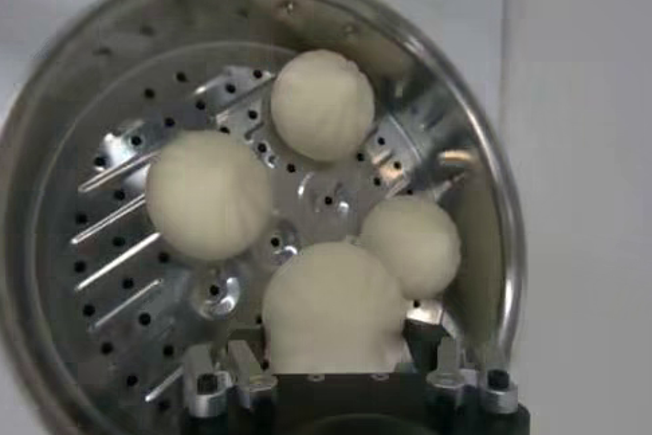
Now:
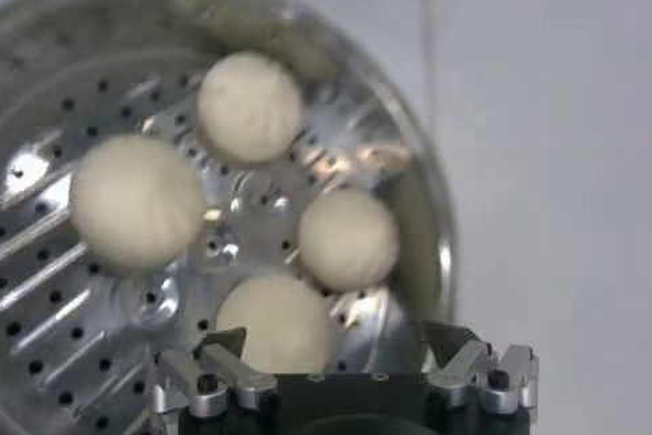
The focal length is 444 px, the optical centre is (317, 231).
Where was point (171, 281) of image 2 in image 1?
[234, 275]
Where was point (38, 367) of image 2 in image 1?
[108, 348]
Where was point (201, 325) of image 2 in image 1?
[258, 321]
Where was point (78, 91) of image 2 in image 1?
[158, 82]
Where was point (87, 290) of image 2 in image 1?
[157, 279]
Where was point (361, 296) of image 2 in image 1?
[416, 304]
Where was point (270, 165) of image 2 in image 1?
[337, 165]
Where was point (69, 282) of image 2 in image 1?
[140, 270]
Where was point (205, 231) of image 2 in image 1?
[270, 229]
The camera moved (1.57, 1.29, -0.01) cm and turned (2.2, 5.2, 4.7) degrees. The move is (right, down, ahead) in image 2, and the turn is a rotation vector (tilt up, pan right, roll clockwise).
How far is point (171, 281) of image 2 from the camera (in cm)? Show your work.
Same point in image 1: (234, 275)
Lens distortion: small
Corrected for the turn = (234, 275) rotated by (-2.2, -5.2, -4.7) degrees = (196, 302)
Shift in x = 196 − 171 = 25 px
Pixels from centre = 196 − 317 = -121 px
Depth = (focal length × move right − pixels from centre × move ahead) ÷ shift = (444 × 1.57 − (-121) × (-0.01)) ÷ 25 = (697.08 − 1.21) ÷ 25 = 695.87 ÷ 25 = 27.8 cm
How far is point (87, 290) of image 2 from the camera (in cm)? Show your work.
Same point in image 1: (157, 279)
Lens distortion: small
Corrected for the turn = (157, 279) rotated by (-2.2, -5.2, -4.7) degrees = (114, 314)
Shift in x = 114 − 87 = 27 px
Pixels from centre = 114 − 317 = -203 px
Depth = (focal length × move right − pixels from centre × move ahead) ÷ shift = (444 × 1.57 − (-203) × (-0.01)) ÷ 27 = (697.08 − 2.03) ÷ 27 = 695.05 ÷ 27 = 25.7 cm
